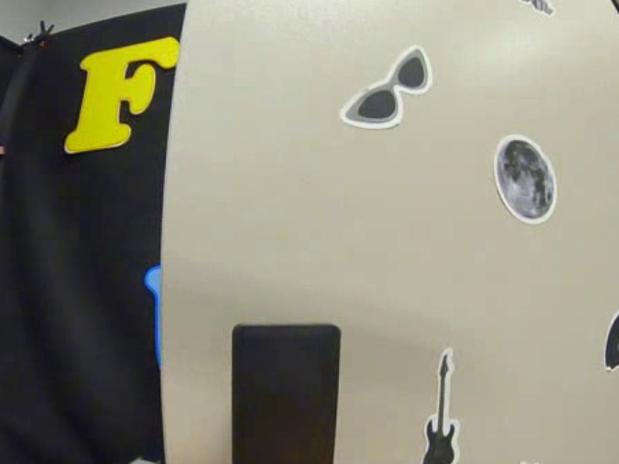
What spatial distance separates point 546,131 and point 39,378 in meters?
1.072

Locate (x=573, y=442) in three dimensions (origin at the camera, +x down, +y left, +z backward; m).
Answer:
(0.095, -0.114, -0.140)

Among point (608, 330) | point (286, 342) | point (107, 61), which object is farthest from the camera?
point (107, 61)

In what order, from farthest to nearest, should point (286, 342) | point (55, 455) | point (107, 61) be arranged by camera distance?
point (107, 61)
point (55, 455)
point (286, 342)

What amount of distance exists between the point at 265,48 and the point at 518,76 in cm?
10.4

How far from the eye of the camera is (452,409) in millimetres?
142

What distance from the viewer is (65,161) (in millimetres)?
898

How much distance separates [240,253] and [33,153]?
103.7 cm

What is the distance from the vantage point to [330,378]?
0.125 meters

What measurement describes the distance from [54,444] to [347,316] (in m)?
1.043

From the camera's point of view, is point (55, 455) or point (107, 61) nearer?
point (55, 455)

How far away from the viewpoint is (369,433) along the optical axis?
0.140 m

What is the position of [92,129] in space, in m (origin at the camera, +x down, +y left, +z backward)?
(-0.283, 0.492, -0.903)

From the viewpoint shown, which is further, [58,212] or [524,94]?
[58,212]

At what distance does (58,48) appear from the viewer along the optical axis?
1.000 m

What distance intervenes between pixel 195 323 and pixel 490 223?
4.49 inches

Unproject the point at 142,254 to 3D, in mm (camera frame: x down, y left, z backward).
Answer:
(46, 334, -828)

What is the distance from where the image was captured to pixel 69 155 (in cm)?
90.0

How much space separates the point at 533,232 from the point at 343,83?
9.6cm

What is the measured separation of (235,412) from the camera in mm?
120

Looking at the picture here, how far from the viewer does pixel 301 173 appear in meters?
0.155

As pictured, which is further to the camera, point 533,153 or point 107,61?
point 107,61

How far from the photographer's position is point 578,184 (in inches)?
6.09
